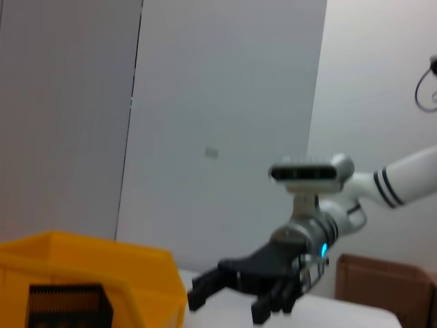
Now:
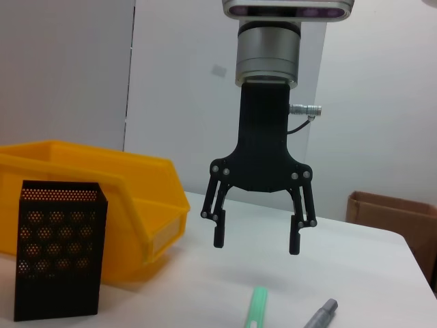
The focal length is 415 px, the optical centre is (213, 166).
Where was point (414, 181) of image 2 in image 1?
[399, 243]
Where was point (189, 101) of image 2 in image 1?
[182, 180]
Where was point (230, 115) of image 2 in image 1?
[222, 193]
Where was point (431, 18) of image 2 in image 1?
[405, 87]
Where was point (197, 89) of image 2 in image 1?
[190, 169]
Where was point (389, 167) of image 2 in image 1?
[375, 229]
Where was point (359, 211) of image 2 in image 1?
[348, 275]
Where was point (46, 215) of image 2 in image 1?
[53, 325]
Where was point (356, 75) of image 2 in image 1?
[337, 140]
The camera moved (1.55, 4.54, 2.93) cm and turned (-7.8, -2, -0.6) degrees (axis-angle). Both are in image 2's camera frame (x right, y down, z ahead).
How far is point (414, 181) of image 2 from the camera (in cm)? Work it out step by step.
Match in image 1: (399, 243)
Lens distortion: small
Corrected for the turn = (399, 243) rotated by (7.8, 2, 0.6) degrees = (413, 188)
Disparity in y = 188 − 181 = 7 px, too small to triangulate
Depth ≈ 268.2 cm
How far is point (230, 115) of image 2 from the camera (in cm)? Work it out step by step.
Match in image 1: (222, 193)
Lens distortion: small
Corrected for the turn = (222, 193) rotated by (7.8, 2, 0.6) degrees = (237, 137)
Disparity in y = 137 − 115 = 22 px
Pixels from centre = 137 − 166 = -29 px
Depth = (focal length × move down − pixels from centre × move ahead) / disparity = (415 × 4.54 − (-29) × 2.93) / 22 = (1884.1 − (-84.97)) / 22 = 1969.07 / 22 = 89.5 cm
